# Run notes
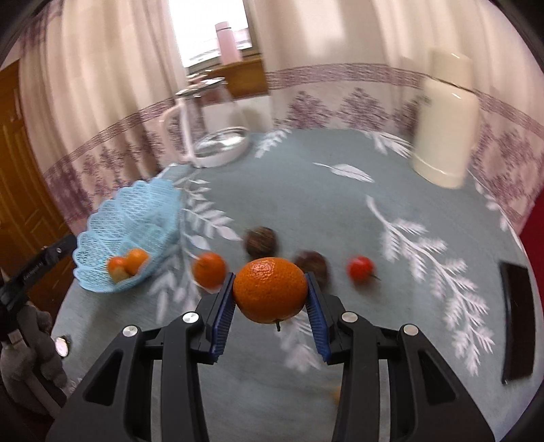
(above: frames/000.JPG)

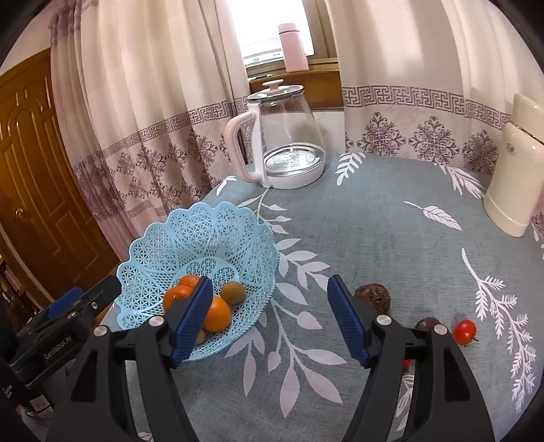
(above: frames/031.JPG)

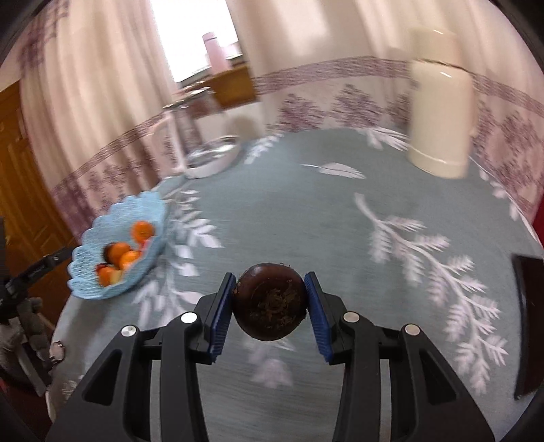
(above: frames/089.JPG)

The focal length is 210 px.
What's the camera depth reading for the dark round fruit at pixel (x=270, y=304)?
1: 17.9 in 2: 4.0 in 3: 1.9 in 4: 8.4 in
2
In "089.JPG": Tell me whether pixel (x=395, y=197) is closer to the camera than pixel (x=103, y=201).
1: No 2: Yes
2
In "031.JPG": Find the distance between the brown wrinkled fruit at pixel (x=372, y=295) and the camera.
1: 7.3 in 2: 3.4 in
1
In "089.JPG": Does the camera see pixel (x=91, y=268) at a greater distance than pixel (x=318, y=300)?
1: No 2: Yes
2
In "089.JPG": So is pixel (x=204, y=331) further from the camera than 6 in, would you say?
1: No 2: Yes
1
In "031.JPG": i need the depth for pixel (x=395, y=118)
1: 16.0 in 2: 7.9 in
1
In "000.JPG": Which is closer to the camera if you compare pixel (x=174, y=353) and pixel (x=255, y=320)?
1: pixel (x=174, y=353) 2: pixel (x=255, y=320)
1
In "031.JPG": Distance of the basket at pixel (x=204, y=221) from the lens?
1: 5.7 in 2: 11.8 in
2
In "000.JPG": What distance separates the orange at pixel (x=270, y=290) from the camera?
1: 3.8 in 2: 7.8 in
1
